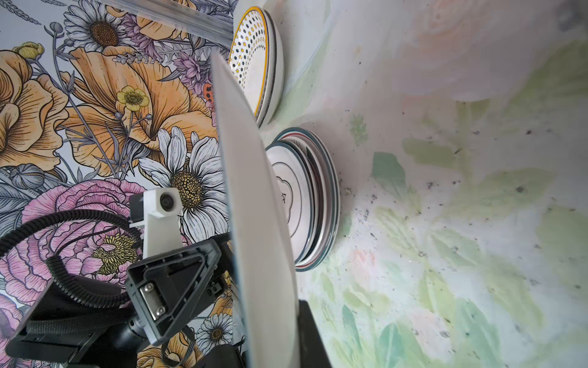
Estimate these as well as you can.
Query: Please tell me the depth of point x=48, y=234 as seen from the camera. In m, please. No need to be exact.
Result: around 0.46 metres
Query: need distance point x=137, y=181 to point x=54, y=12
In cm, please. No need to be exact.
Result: around 38 centimetres
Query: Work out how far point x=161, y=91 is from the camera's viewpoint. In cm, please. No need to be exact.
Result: around 57 centimetres
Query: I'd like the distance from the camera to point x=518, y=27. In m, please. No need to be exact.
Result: around 0.13 metres
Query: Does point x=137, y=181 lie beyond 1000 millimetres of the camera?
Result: no
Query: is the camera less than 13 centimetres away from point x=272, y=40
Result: no
